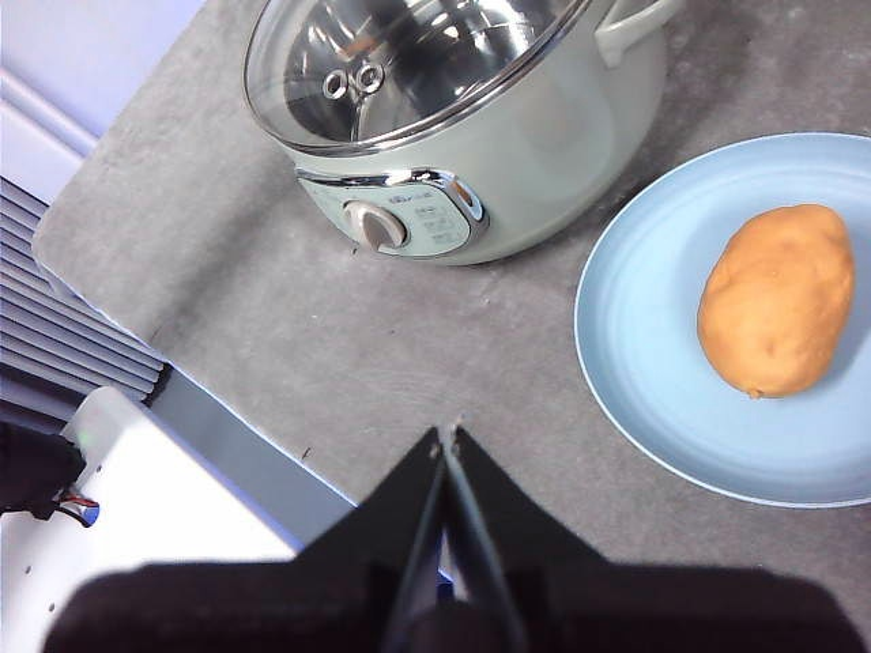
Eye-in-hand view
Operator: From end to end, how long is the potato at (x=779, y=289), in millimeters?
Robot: I'd guess 92 millimeters.
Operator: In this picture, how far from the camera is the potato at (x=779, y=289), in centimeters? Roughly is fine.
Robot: The camera is 27 centimeters from the potato at (x=779, y=289).
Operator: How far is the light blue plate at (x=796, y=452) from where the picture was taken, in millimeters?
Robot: 288 millimeters, roughly.
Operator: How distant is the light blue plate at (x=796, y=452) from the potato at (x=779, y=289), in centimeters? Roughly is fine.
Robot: Straight line: 8 centimeters.
